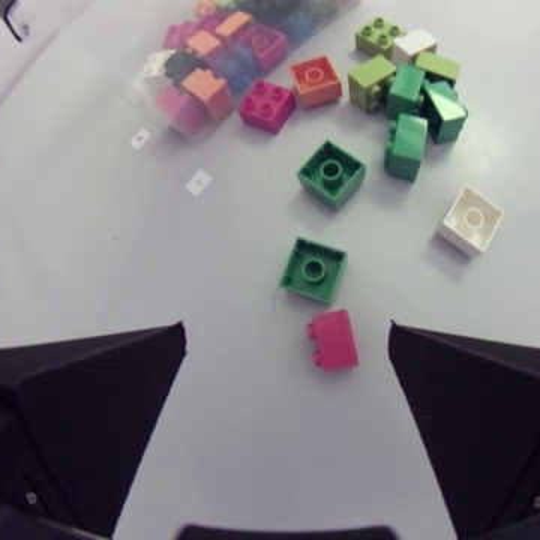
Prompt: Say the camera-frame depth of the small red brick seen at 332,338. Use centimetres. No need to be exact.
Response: 17 cm

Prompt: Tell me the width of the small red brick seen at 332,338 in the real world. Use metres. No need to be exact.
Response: 0.02 m

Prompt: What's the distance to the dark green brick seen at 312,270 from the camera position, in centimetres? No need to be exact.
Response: 21 cm

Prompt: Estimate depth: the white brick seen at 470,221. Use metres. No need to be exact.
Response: 0.19 m

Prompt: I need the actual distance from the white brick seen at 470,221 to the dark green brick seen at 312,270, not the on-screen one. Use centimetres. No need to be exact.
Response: 10 cm

